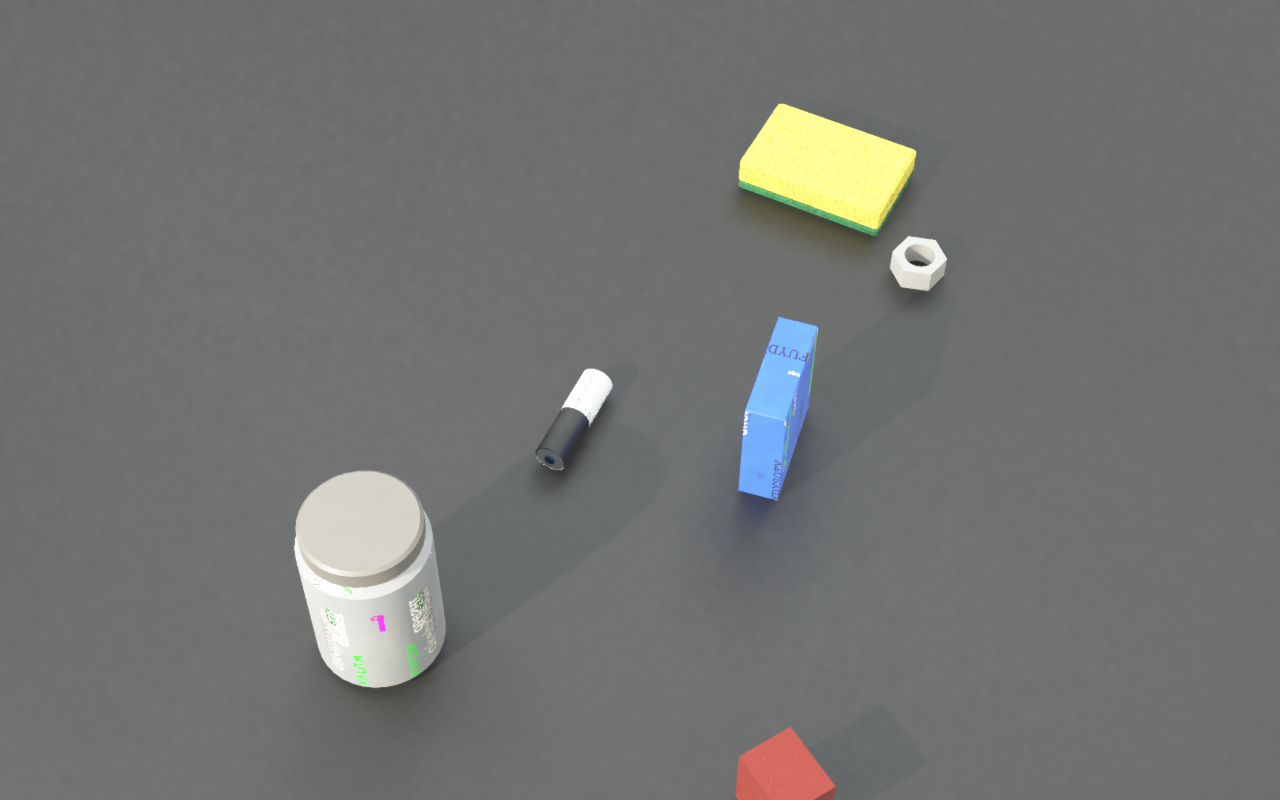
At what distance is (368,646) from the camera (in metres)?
1.05

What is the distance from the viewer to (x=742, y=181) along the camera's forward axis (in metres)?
1.33

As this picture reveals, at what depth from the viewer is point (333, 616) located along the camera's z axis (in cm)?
102.9

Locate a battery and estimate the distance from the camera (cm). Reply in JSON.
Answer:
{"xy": [574, 419], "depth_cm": 118.6}

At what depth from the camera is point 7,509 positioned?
1.17 meters

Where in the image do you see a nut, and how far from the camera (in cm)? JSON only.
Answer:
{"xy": [922, 254], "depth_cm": 129.1}

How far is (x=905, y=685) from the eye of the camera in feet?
3.59

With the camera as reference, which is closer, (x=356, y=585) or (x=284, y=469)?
(x=356, y=585)

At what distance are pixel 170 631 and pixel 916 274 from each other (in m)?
0.54

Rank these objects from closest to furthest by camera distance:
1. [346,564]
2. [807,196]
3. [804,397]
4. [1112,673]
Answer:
[346,564] → [1112,673] → [804,397] → [807,196]

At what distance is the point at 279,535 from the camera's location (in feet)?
3.79

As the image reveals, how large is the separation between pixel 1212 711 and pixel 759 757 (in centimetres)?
27.6

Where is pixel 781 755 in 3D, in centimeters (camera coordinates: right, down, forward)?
(7.6, 19.2, 101.3)

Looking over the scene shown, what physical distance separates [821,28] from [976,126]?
0.15 meters

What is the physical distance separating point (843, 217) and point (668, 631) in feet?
1.15

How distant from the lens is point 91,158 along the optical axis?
4.439ft

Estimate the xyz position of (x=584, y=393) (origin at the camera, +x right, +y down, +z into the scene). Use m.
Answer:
(-0.035, -0.004, 1.198)

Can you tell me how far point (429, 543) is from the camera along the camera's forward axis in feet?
3.38

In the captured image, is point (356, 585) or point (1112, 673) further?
point (1112, 673)
